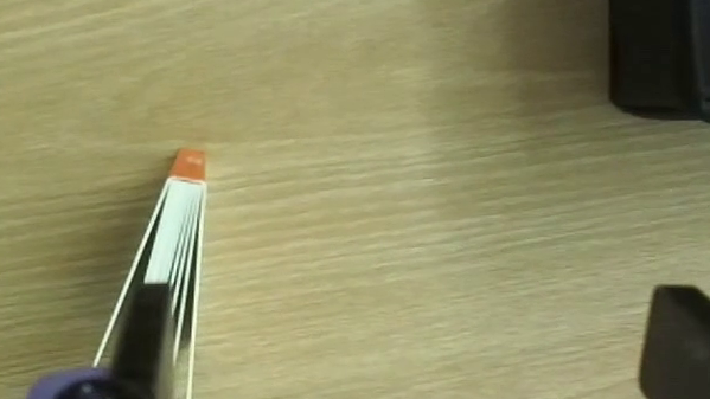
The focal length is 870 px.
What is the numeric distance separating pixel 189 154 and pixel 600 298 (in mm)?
202

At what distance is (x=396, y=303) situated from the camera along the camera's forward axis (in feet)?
1.33

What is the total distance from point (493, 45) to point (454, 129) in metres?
0.04

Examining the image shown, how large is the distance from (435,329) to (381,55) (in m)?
0.13

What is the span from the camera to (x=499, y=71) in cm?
39.8

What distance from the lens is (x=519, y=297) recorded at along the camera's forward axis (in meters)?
0.41

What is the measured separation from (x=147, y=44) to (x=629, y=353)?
0.27 metres

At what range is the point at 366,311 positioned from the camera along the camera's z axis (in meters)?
0.40

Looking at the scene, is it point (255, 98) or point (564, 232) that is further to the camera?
point (564, 232)

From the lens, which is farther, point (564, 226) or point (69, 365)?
point (564, 226)

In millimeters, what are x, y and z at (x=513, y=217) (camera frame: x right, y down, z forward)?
(71, 8, 408)

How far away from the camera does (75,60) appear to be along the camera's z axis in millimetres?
367

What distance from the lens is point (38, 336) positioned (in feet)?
1.25

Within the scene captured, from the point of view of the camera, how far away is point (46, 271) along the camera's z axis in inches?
14.86

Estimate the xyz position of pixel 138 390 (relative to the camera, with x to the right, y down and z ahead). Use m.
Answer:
(-0.030, 0.027, 0.119)

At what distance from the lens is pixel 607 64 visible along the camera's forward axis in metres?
0.41

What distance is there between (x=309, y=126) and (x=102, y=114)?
92 millimetres

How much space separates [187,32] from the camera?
37.3cm

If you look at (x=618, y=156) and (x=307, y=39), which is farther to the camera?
(x=618, y=156)

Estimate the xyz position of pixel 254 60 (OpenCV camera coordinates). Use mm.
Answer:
(-45, -61, 380)

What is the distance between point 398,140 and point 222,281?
102 millimetres
